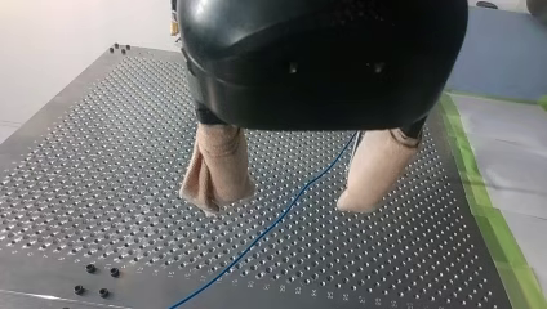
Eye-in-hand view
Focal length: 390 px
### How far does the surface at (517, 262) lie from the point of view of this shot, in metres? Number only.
0.568

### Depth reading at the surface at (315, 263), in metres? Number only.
0.529

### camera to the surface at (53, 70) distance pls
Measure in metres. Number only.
1.170

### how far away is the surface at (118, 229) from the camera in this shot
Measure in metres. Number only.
0.545

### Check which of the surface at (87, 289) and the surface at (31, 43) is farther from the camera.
surface at (31, 43)

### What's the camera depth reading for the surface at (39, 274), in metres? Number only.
0.477

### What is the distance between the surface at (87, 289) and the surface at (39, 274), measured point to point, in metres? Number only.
0.065

